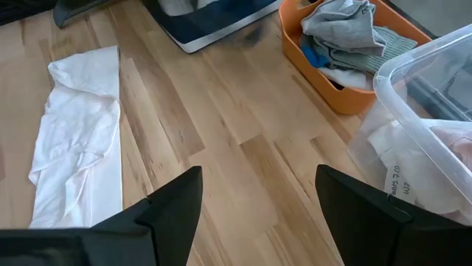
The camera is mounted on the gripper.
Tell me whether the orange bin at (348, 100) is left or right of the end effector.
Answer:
right
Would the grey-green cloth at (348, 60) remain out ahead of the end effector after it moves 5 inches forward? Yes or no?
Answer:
yes
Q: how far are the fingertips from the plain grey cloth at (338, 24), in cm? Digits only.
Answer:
28.8
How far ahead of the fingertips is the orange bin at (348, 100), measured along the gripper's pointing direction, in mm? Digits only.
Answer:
227
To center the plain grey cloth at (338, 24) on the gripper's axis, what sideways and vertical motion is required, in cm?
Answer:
right by 11.8, up by 8.1
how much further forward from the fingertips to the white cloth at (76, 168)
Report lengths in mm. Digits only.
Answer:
201
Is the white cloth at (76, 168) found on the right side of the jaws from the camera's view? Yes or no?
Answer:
no
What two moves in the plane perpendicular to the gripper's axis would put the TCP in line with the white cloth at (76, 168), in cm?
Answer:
left by 24.5, down by 10.8
